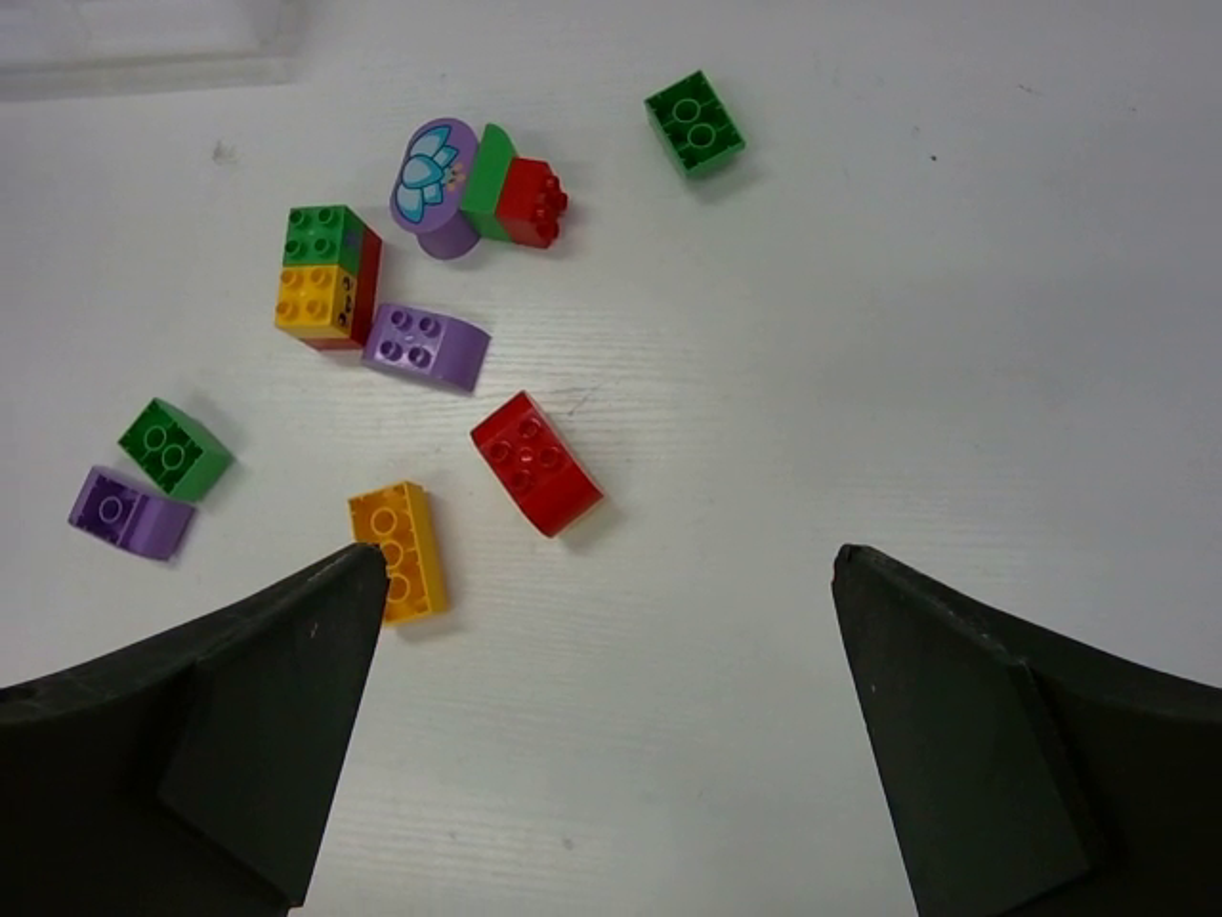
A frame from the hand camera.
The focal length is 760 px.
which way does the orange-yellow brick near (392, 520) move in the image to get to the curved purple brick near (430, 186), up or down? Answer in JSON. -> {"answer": "up"}
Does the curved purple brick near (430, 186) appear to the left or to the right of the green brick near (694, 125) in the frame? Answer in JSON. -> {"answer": "left"}
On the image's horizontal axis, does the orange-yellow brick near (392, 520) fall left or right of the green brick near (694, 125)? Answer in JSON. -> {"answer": "left"}
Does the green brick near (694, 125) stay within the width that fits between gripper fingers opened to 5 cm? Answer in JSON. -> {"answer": true}
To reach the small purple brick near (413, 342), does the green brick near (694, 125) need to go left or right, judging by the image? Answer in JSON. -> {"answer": "left"}
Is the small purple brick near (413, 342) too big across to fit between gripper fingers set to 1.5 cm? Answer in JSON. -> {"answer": true}
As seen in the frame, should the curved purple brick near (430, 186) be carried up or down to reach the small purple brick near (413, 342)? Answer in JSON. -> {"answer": "down"}
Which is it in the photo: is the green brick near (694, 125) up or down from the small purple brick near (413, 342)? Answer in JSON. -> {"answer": "up"}
